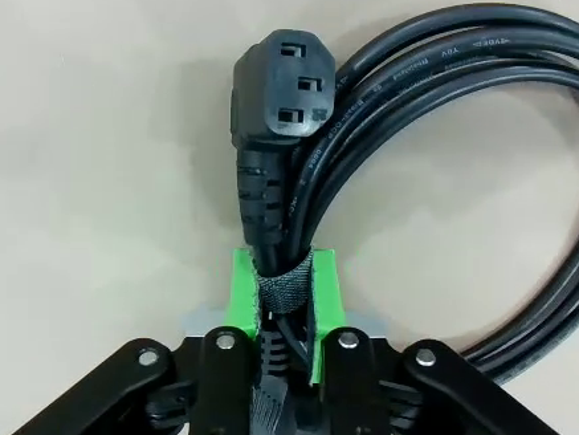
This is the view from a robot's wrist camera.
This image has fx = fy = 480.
**Question:** Which one is farther, camera-wise: the spot at pixel (474, 415) or the plug located at (286, 100)? Tell me briefly.
**Answer:** Looks like the plug located at (286, 100).

**Question:** From where this photo was taken, how far away is the spot at pixel (253, 11)? No need to be exact. Tell me briefly.
**Answer:** That's 127mm.

**Question:** Work out how much farther the spot at pixel (170, 318) lies from the camera than the spot at pixel (240, 350) does. No need to be exact. Tell me briefly.
**Answer:** Just about 64mm.

**Question:** how far away is the plug located at (286, 100) from the spot at pixel (481, 304)
No need to be exact. Tell me briefly.
**Answer:** That's roughly 118mm.

**Question:** Of the spot at pixel (425, 342) and the spot at pixel (481, 304), which sits deeper in the scene? Tell me briefly.
**Answer:** The spot at pixel (481, 304), I'd say.

